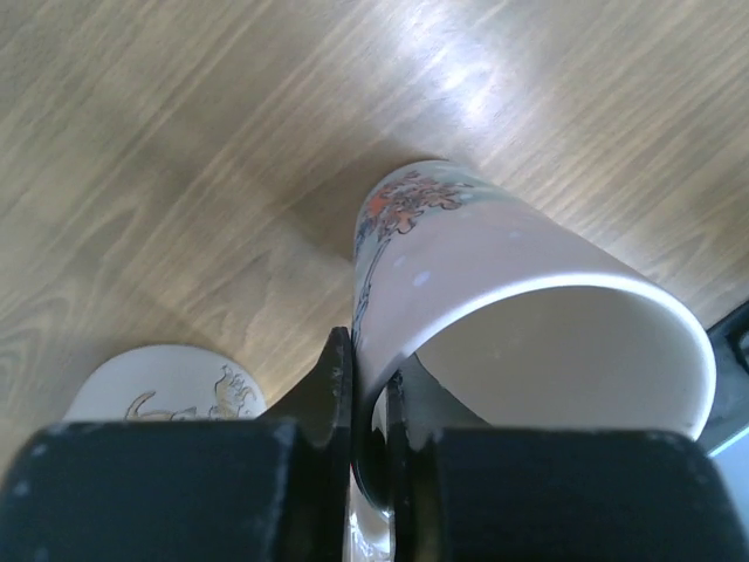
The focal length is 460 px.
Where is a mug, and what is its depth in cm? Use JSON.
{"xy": [542, 333], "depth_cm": 17.2}
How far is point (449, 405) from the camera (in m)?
0.084
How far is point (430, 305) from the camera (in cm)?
9.9
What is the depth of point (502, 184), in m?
0.233
